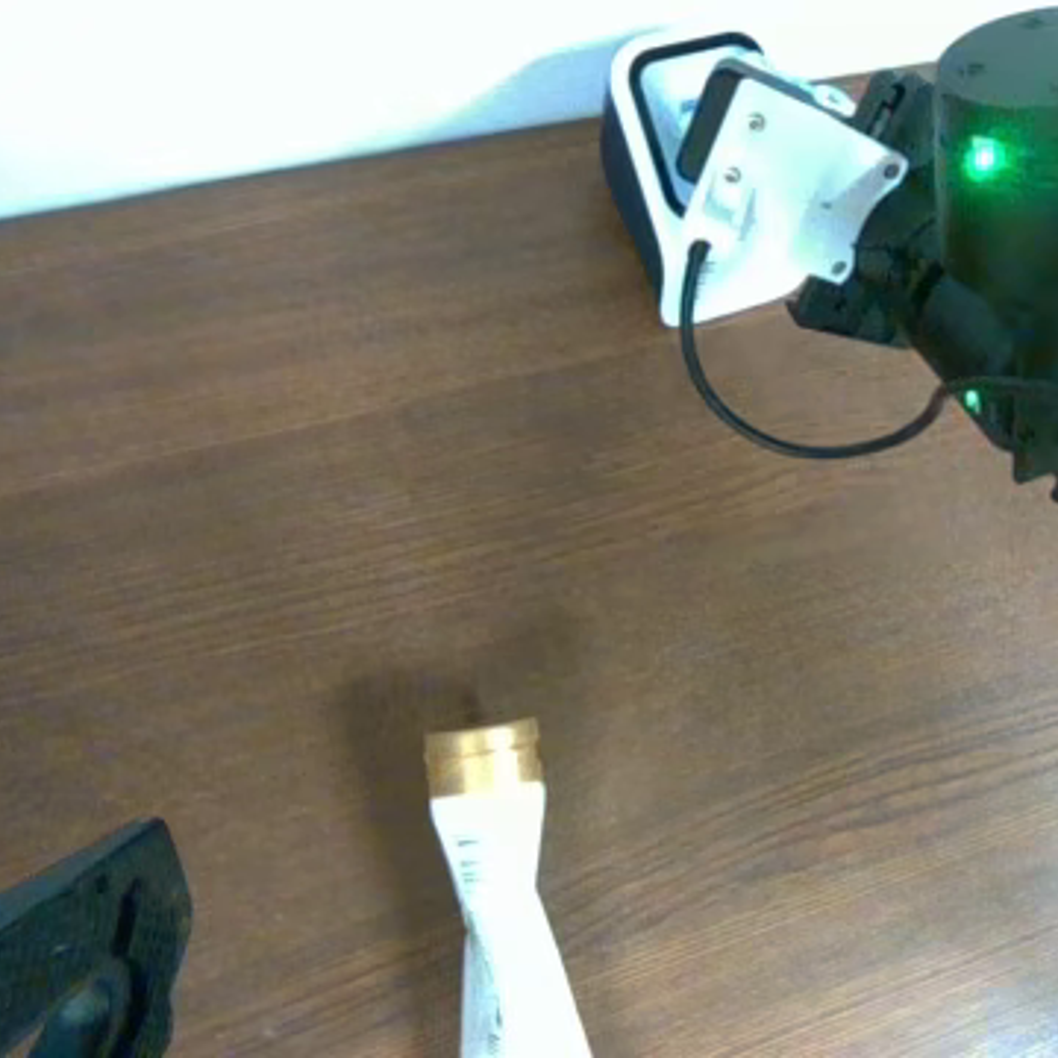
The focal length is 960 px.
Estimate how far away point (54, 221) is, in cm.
48.3
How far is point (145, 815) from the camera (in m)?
0.412
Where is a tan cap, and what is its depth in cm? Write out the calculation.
Location: (477, 759)
Opposite edges: (426, 767), (537, 751)
Size in pixels = sqrt((537 - 426)**2 + (767 - 751)**2) = 112 px
Real size ~ 4.5 cm
Depth = focal length * real size / size in pixels = 960 * 4.5 / 112 = 38.6 cm
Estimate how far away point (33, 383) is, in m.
0.458
